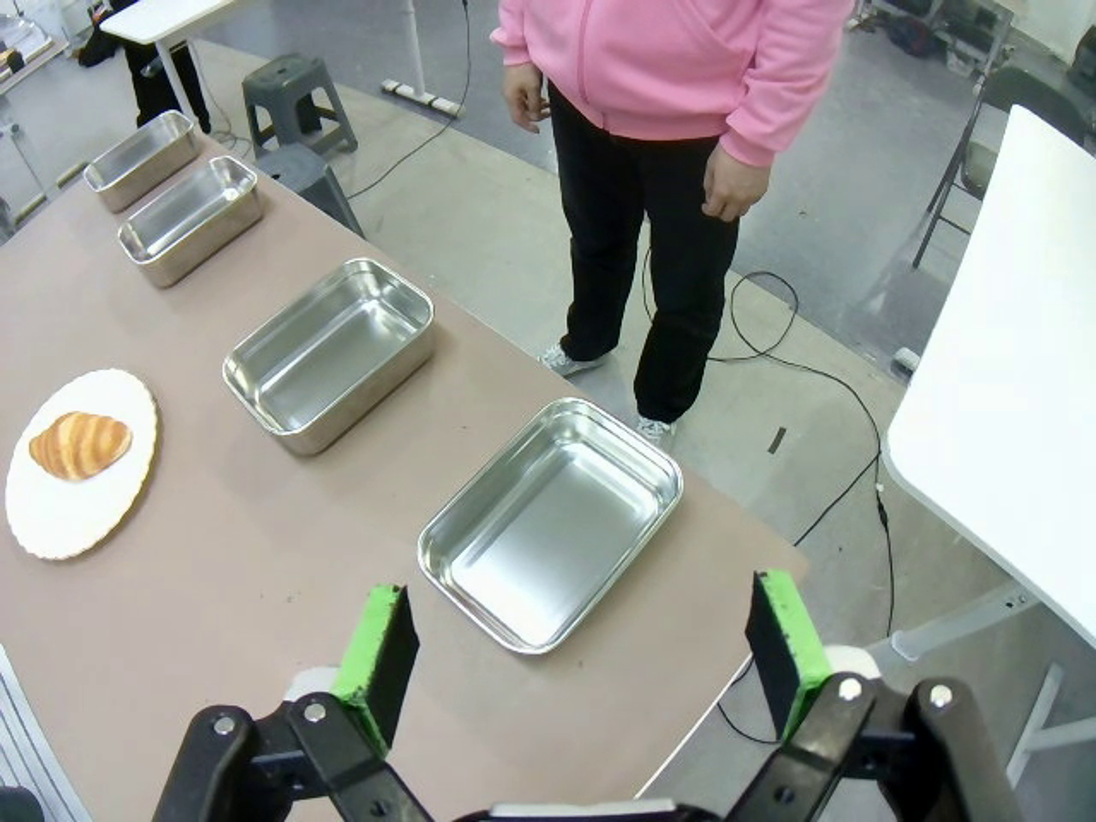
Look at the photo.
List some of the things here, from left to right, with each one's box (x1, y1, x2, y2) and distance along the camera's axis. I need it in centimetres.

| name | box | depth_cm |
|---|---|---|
| white plate | [5, 370, 158, 560] | 47.8 |
| croissant | [29, 413, 132, 481] | 48.6 |
| rectangular metal tray | [84, 111, 199, 212] | 70.1 |
| rectangular metal tray | [118, 156, 262, 288] | 68.5 |
| rectangular metal tray | [223, 259, 433, 454] | 58.7 |
| gray plastic stool | [243, 53, 358, 159] | 183.7 |
| gray plastic stool | [257, 144, 365, 238] | 149.5 |
| rectangular metal tray | [418, 399, 683, 654] | 48.5 |
| white table | [884, 108, 1096, 783] | 53.6 |

